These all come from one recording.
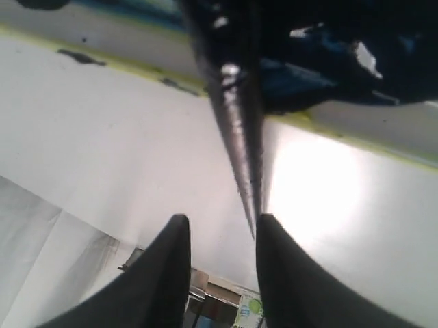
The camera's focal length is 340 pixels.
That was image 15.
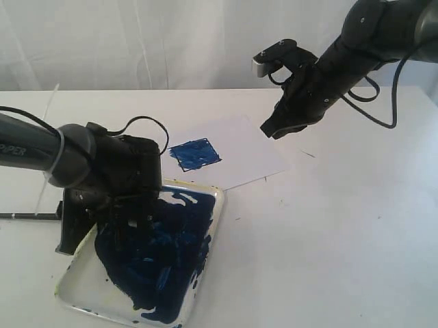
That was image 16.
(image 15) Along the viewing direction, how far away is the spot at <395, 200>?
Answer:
6.0 in
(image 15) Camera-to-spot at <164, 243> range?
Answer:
3.7 in
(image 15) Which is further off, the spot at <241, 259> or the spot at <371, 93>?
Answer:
The spot at <241, 259>
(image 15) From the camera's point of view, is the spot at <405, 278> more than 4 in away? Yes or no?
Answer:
Yes
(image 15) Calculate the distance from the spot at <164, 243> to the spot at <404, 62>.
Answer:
3.0 in
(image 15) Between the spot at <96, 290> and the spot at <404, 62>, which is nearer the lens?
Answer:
The spot at <404, 62>
